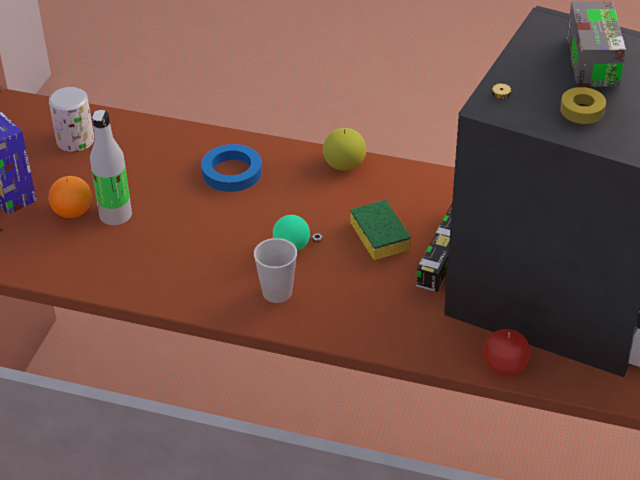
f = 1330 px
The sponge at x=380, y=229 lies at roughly 2.38 m from the camera.
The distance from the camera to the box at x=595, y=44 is 1.99 m.
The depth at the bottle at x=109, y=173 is 2.37 m.
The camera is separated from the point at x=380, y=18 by 4.21 m.
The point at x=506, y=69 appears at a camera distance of 2.07 m.
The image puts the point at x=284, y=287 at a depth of 2.27 m.
